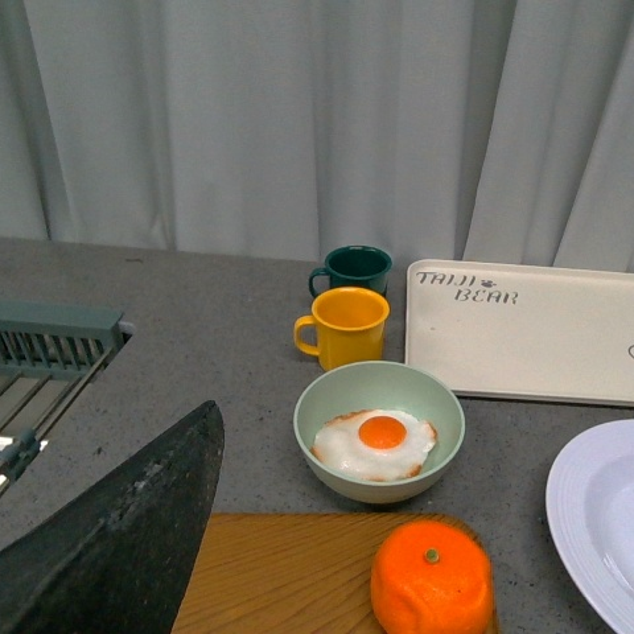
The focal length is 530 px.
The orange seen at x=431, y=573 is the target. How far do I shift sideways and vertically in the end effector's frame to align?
right 1.3 centimeters, then down 20.4 centimeters
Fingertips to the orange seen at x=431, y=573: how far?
23.1 centimeters
